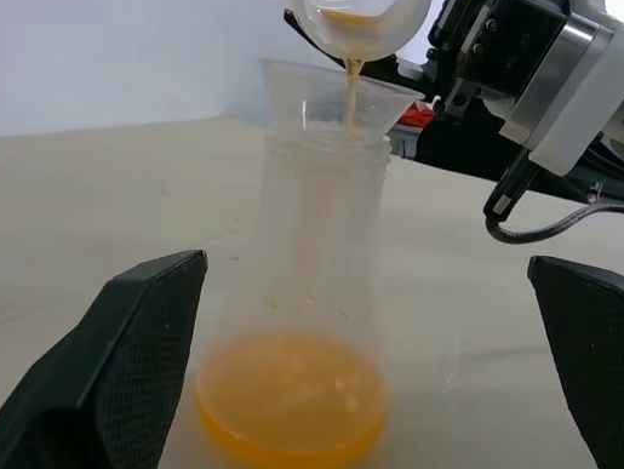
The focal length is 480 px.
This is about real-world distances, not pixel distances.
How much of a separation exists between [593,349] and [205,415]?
176 mm

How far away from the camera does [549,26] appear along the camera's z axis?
160mm

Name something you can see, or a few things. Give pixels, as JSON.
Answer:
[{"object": "thin stream", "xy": [350, 79]}]

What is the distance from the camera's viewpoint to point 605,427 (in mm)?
71

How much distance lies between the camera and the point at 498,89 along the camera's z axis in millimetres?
172

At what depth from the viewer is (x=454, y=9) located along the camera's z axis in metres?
0.177

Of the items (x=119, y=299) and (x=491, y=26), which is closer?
(x=119, y=299)

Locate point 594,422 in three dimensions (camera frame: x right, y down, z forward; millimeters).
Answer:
(46, 31, 74)

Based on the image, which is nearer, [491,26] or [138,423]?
[138,423]

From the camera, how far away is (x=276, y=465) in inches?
7.84

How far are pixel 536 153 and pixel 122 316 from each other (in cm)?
15.1

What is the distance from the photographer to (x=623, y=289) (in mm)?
71

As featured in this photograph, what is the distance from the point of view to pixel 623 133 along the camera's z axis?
0.196 m

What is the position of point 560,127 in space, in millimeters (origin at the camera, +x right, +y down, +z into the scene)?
(84, -36, 158)

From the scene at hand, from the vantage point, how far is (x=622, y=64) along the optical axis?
150mm

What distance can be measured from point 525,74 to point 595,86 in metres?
0.024

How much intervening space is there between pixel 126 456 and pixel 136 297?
0.022 metres
